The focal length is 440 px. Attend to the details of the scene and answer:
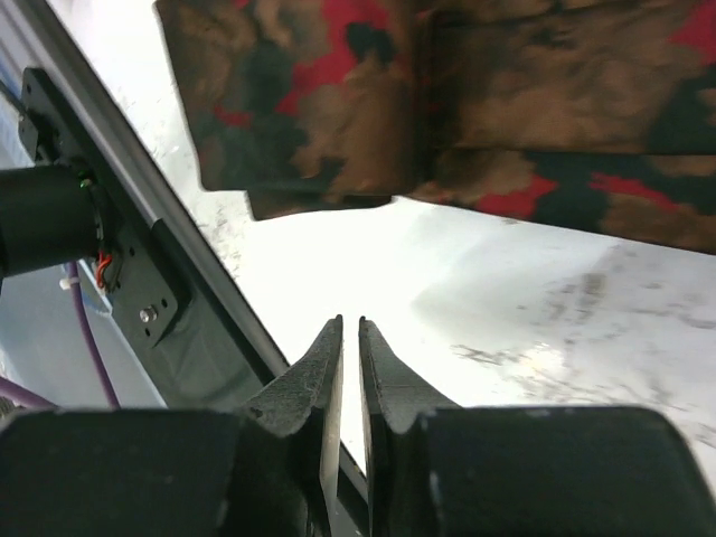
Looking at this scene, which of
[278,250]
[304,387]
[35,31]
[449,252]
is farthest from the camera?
[35,31]

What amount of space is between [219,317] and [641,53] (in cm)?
22.4

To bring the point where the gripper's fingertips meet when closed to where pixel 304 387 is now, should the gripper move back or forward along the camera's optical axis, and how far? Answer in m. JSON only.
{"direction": "back", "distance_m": 0.056}

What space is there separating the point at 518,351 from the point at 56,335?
1.512 feet

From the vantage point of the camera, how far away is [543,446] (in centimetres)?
3.2

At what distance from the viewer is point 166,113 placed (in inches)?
9.08

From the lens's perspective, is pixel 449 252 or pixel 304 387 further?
pixel 449 252

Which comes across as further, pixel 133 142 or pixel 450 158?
pixel 133 142

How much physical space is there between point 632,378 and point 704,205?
0.056 meters

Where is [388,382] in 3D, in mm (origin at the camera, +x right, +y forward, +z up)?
(7, 91, -23)

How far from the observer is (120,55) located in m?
0.240

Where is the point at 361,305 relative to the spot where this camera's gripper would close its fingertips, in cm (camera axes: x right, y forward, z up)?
(0.4, 3.8, 0.5)

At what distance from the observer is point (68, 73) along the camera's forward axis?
0.284 m

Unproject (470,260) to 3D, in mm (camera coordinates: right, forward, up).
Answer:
(39, 151, 3)

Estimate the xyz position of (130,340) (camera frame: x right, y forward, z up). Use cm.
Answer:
(-16.9, 32.6, -5.3)

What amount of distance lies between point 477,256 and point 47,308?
0.449 m

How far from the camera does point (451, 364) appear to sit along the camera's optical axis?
0.168 m

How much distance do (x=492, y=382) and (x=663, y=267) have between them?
6.8 cm

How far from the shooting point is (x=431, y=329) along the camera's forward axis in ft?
0.554

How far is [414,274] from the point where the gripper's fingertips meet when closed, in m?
0.035

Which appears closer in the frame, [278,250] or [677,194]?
[677,194]

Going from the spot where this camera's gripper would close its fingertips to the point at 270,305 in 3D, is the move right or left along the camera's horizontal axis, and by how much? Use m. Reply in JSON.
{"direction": "left", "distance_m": 0.042}

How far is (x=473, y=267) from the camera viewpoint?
0.495ft

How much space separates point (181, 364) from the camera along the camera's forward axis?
0.960 ft

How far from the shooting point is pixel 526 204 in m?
0.127

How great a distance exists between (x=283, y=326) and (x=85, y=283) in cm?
22.1

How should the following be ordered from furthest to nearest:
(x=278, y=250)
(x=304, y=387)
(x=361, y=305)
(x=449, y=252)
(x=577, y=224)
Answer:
(x=278, y=250)
(x=361, y=305)
(x=449, y=252)
(x=577, y=224)
(x=304, y=387)
